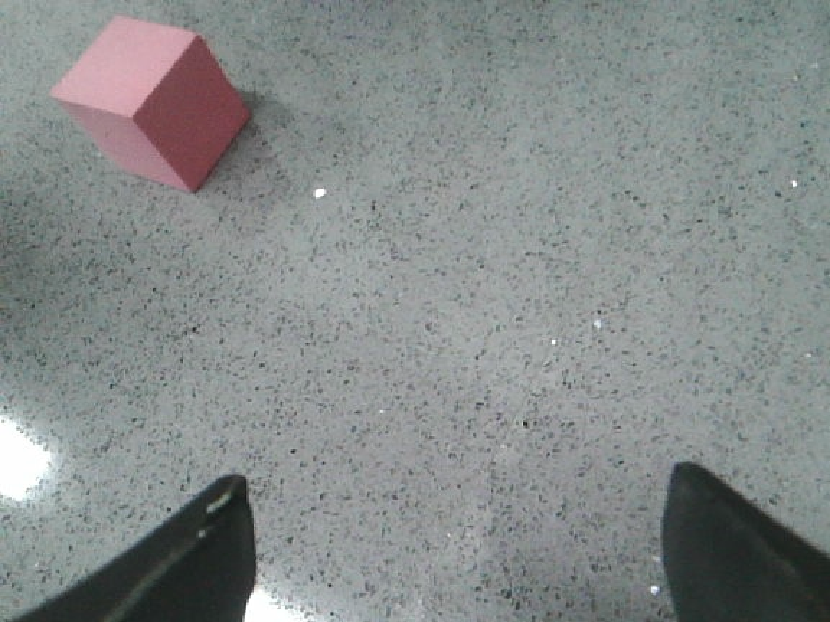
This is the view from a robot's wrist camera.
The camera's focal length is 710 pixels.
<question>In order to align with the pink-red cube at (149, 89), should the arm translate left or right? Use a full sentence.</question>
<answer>The pink-red cube at (149, 89) is positioned to the gripper's left.</answer>
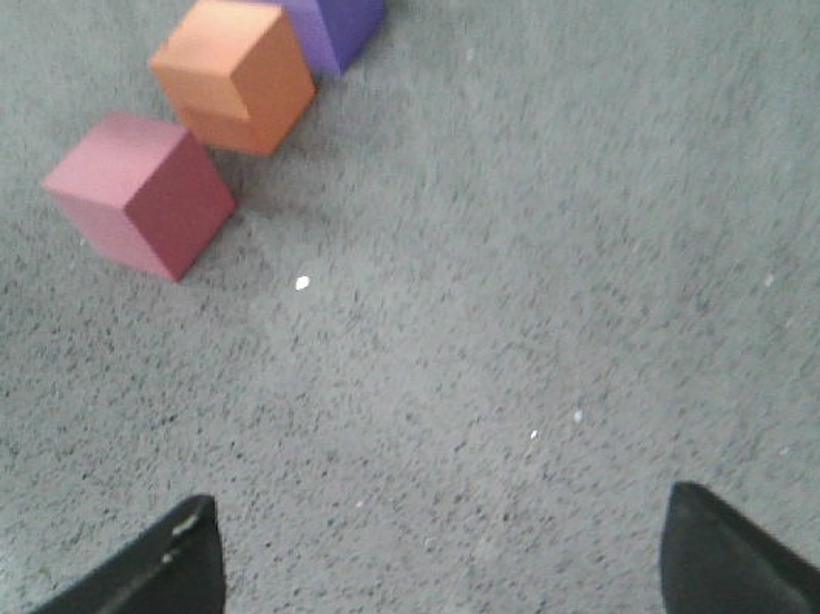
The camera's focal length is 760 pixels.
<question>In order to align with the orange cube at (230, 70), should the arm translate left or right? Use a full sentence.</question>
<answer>The orange cube at (230, 70) is positioned to the gripper's left.</answer>
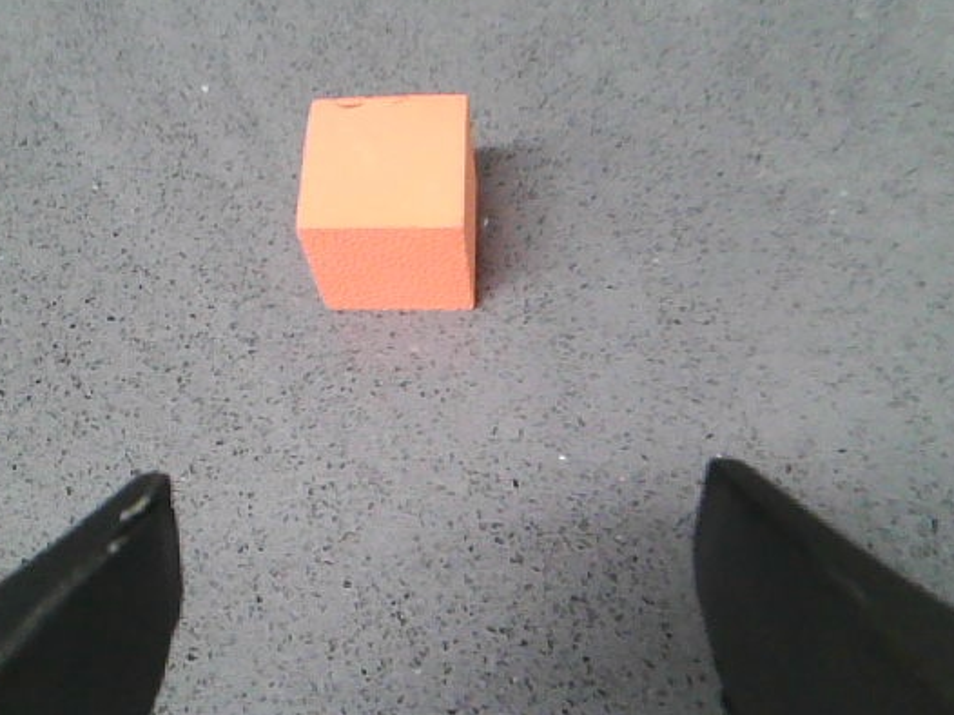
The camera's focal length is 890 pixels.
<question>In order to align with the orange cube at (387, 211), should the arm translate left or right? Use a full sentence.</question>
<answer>The orange cube at (387, 211) is positioned to the gripper's left.</answer>
